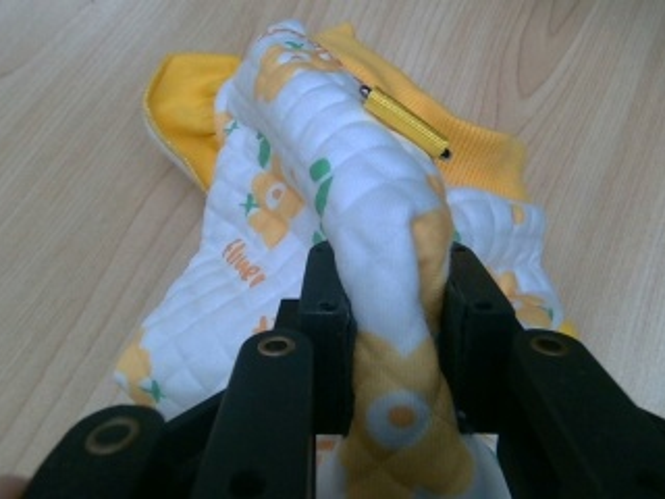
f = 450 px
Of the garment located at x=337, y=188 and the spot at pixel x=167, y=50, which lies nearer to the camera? the garment located at x=337, y=188
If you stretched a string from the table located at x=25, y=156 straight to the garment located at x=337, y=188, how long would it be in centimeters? 18.4 centimetres
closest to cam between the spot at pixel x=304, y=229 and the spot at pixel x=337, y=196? the spot at pixel x=337, y=196
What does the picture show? A black gripper is holding a fold of white quilted fabric with a yellow and orange print and yellow trim, above a light wood-grain surface.
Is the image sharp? No, slightly soft and grainy
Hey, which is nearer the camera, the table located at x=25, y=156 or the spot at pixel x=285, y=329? the spot at pixel x=285, y=329
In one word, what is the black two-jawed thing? Gripper
